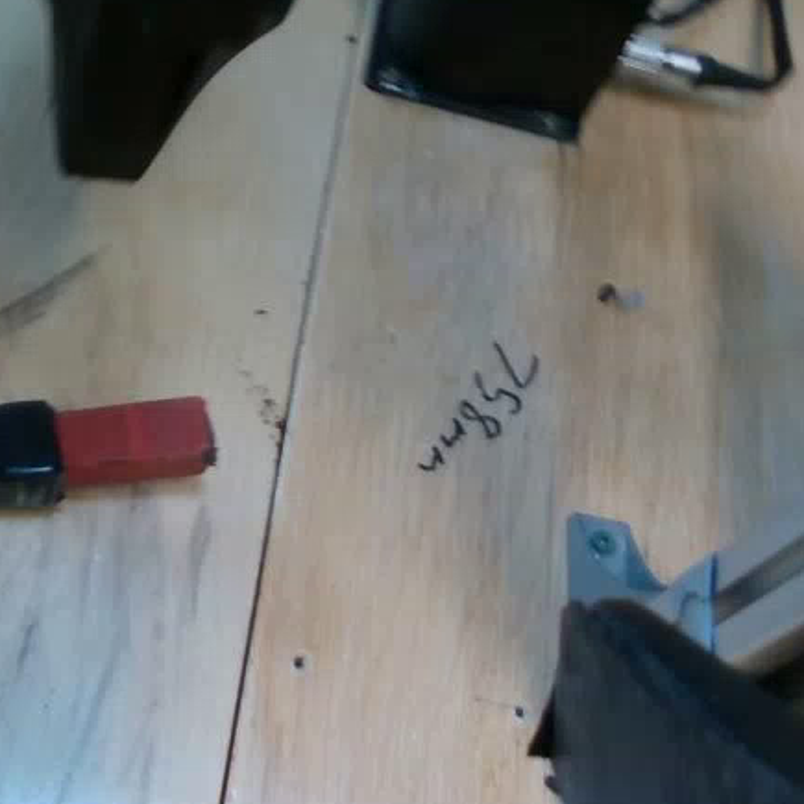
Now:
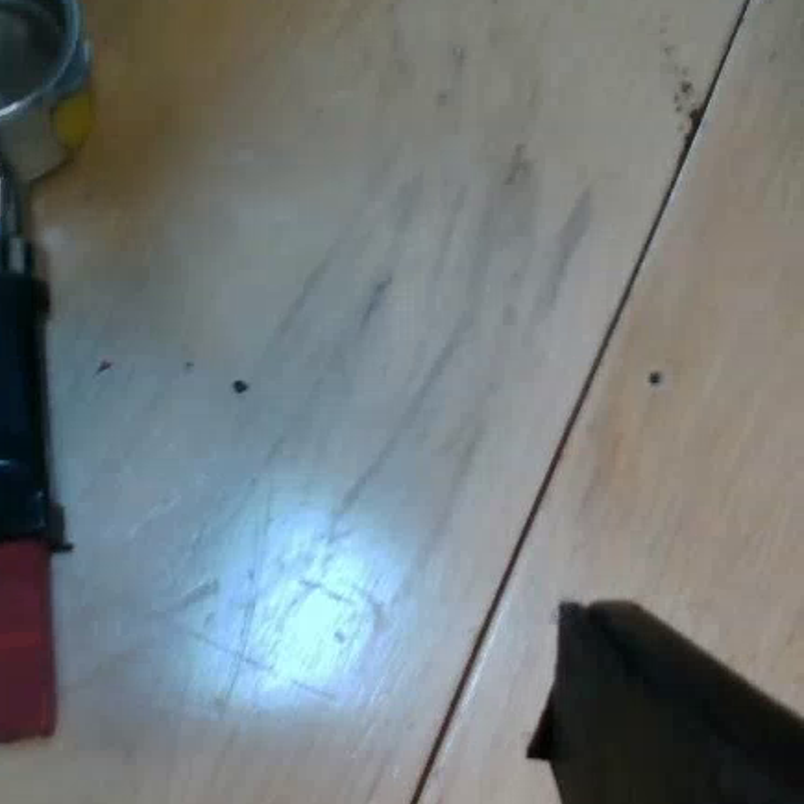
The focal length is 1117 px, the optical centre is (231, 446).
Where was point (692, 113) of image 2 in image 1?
[278, 423]
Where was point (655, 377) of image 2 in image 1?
[298, 662]
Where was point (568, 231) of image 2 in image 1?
[194, 543]
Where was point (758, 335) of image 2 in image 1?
[377, 604]
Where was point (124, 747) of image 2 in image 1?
out of view
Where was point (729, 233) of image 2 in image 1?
[331, 520]
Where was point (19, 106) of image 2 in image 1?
out of view
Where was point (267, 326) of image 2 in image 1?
out of view
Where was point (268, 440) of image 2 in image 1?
out of view
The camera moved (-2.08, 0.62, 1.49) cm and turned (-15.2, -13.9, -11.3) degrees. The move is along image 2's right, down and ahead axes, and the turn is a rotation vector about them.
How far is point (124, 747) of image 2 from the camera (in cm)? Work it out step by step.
In image 1: out of view, so can't triangulate
Depth by eye ≈ 28.9 cm
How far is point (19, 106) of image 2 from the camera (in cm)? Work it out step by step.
In image 1: out of view, so can't triangulate
Depth by eye ≈ 28.8 cm
